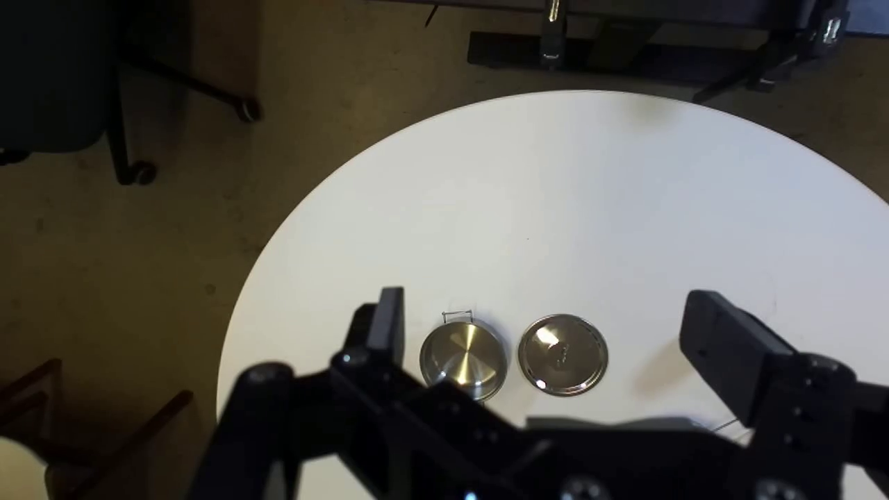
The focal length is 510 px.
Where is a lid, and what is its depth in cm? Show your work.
Pixel: (563, 351)
Edges: (518, 355), (607, 355)
Apparent size = 607 - 518 = 89 px
Actual size ≈ 10.0 cm
Distance from the camera = focal length · actual size / apparent size = 510 · 10.0 / 89 = 57.3 cm
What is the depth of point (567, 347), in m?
0.59
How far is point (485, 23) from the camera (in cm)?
129.9
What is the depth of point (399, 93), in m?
1.38
